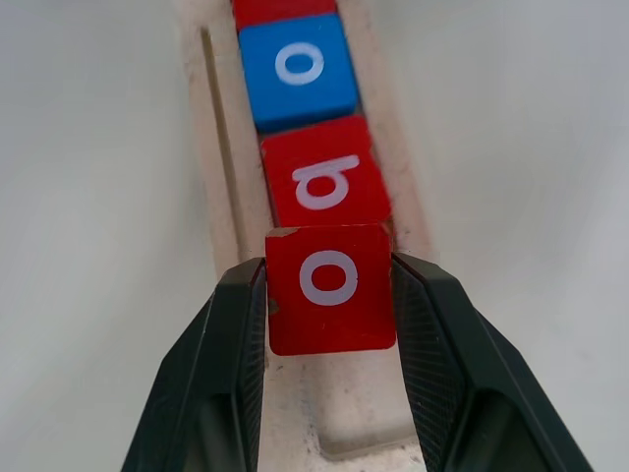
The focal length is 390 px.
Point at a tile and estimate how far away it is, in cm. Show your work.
Location: (296, 59)
Endpoints: (247, 82), (350, 63)
Size in the image = √((350 − 247)² + (82 − 63)²) = 105 px
Actual size ≈ 3.2 cm
Distance = focal length × actual size / size in the image = 390 × 3.2 / 105 = 11.9 cm
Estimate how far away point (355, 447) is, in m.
0.105
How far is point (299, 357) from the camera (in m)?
0.109
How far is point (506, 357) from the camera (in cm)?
6.2
